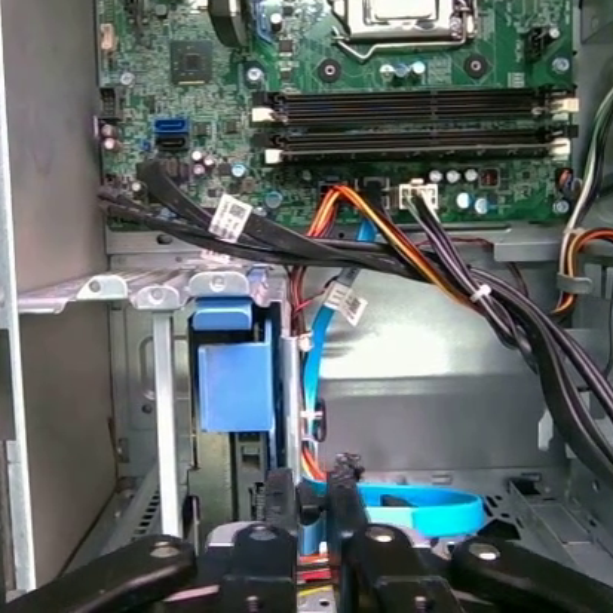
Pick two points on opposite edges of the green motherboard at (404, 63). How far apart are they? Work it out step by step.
Real size ≈ 24.3 cm
Edges: (100, 63), (570, 63)
Apparent size = 570 - 100 = 470 px
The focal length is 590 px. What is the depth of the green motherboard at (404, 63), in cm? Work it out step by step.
Depth = focal length · real size / apparent size = 590 · 24.3 / 470 = 30.5 cm
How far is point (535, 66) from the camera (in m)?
0.300
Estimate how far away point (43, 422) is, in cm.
23.0
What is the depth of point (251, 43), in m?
0.300
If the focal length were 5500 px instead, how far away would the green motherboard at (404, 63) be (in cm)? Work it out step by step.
Depth = focal length · real size / apparent size = 5500 · 24.3 / 470 = 284.4 cm
